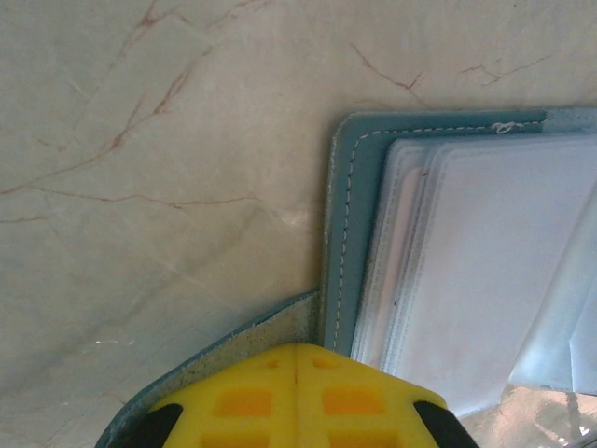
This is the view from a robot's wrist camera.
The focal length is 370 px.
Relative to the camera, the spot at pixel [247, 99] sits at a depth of 6.3 centimetres.
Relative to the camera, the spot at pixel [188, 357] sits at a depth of 8.2 centimetres.
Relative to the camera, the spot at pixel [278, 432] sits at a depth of 5.6 centimetres.
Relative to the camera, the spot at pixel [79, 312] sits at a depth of 6.7 centimetres.
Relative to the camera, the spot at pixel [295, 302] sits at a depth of 8.6 centimetres.
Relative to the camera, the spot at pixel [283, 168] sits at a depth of 7.1 centimetres.
